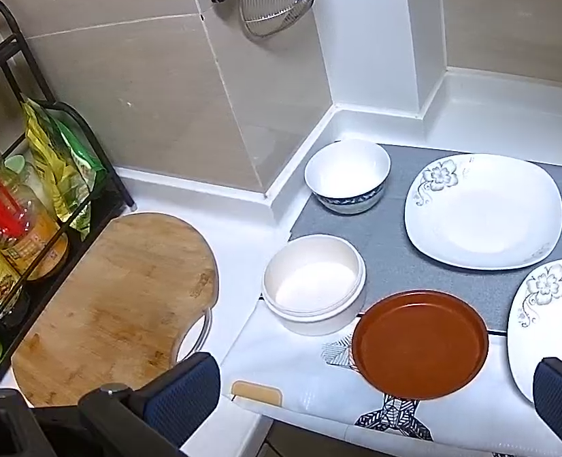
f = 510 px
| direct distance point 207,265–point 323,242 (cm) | 17.9 |
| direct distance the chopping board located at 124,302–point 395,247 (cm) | 39.4 |
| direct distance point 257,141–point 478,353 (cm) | 39.2 |
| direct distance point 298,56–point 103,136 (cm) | 35.0 |
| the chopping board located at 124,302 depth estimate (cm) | 71.9 |
